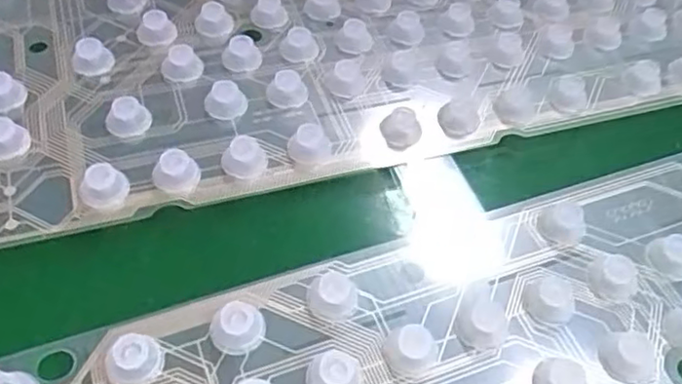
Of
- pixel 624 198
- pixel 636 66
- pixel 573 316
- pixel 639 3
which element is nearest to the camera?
pixel 573 316

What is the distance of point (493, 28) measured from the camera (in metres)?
0.22

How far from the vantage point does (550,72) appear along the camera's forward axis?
0.697 ft

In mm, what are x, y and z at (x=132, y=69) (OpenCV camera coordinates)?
(-64, -37, 202)

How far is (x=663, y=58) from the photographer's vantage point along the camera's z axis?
220 mm

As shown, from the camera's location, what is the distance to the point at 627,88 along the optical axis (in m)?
0.21

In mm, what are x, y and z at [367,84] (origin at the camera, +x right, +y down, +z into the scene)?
(8, -33, 203)

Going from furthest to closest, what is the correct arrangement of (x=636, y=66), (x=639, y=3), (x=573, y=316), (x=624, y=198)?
(x=639, y=3) → (x=636, y=66) → (x=624, y=198) → (x=573, y=316)

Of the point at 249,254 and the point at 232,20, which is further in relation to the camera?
the point at 232,20

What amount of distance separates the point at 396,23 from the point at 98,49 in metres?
0.10

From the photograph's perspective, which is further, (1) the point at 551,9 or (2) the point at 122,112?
(1) the point at 551,9

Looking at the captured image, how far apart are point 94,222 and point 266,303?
0.163 ft

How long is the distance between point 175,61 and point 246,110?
28 mm

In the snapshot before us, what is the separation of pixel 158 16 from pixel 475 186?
0.375ft

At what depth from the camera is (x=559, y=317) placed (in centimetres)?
15.8

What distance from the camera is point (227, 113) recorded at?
191mm

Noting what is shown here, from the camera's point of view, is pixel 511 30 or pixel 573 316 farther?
pixel 511 30

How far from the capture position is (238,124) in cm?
19.0

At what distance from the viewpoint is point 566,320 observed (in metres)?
0.16

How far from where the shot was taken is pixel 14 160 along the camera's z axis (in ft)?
0.58

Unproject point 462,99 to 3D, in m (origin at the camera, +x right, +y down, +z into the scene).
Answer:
(0.036, -0.028, 0.201)

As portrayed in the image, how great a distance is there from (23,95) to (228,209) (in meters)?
0.07

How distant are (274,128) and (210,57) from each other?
38 millimetres
